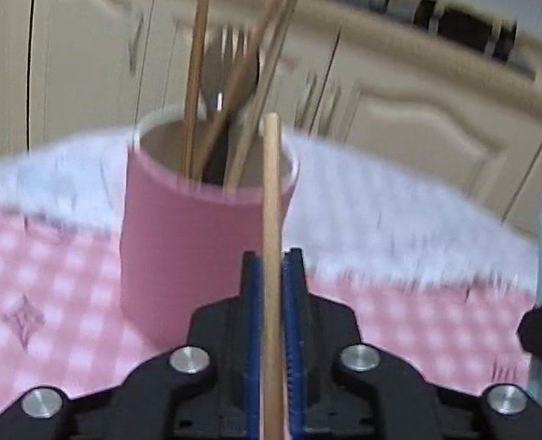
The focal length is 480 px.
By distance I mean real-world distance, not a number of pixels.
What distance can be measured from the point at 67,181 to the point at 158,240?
0.561ft

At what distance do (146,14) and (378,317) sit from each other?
0.853m

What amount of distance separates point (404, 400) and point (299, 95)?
834 mm

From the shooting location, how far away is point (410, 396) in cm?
7.1

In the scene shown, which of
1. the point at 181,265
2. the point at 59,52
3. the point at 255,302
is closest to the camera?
the point at 255,302

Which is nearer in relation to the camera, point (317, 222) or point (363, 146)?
point (317, 222)

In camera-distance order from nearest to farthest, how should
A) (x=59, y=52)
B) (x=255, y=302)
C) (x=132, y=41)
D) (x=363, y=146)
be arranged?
(x=255, y=302), (x=363, y=146), (x=132, y=41), (x=59, y=52)

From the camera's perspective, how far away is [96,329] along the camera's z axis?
25.0 cm

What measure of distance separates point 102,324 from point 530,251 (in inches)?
15.20

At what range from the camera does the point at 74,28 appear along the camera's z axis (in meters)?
1.015

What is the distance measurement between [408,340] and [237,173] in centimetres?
16.0

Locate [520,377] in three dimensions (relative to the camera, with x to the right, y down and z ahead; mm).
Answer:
(172, 116, 288)

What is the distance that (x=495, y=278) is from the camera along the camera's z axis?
1.196 ft

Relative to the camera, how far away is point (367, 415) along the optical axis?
73 millimetres

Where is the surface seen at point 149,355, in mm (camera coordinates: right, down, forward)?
(-66, 76, 248)

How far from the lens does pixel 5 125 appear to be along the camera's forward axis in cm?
117.5

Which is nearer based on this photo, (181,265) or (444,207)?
(181,265)

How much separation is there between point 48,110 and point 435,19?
103.3cm

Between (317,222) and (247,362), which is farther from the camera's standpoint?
(317,222)

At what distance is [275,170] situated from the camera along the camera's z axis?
141 millimetres

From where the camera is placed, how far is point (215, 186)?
0.250 m

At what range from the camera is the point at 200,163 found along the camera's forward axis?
24.1 centimetres

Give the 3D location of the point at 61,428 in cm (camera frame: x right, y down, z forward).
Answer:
(-3.3, 3.5, 6.6)
